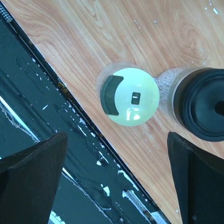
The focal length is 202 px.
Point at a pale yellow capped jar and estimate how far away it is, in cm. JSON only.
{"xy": [129, 96], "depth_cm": 15.7}
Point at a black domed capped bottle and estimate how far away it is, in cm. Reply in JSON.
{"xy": [213, 105], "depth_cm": 16.1}
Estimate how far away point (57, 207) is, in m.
0.284
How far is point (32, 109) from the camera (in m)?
0.258
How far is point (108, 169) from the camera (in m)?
0.284
